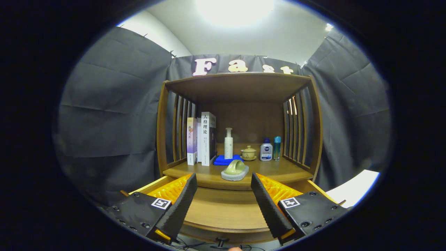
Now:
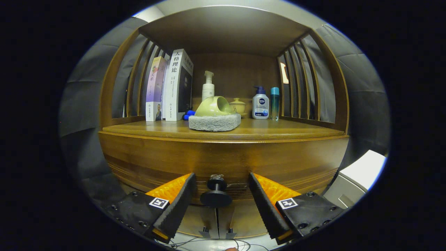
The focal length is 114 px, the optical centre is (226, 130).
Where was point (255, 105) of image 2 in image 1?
[262, 151]
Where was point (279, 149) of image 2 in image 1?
hidden
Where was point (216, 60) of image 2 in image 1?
[233, 110]
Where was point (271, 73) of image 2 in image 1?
[277, 118]
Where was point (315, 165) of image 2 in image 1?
hidden
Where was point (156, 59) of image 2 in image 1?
[189, 119]
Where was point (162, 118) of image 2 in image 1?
[198, 162]
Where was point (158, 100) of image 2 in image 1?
[195, 151]
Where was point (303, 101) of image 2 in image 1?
[296, 145]
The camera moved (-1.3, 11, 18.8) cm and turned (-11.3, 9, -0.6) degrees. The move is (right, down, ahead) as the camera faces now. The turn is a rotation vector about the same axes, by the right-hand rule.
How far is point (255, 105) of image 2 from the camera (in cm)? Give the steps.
Same point in image 1: (262, 151)
Lens distortion: too large to triangulate
Depth ≈ 38.6 cm
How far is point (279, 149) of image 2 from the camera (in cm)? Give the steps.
Same point in image 1: hidden, so can't triangulate
Depth ≈ 13.8 cm
